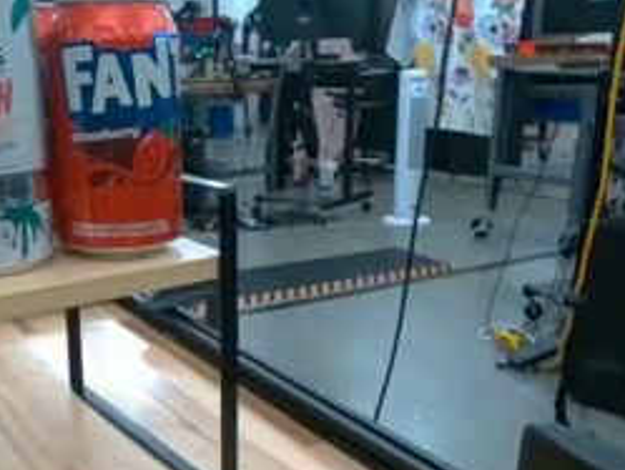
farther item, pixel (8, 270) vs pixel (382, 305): pixel (382, 305)
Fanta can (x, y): (114, 121)
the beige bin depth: not in the image
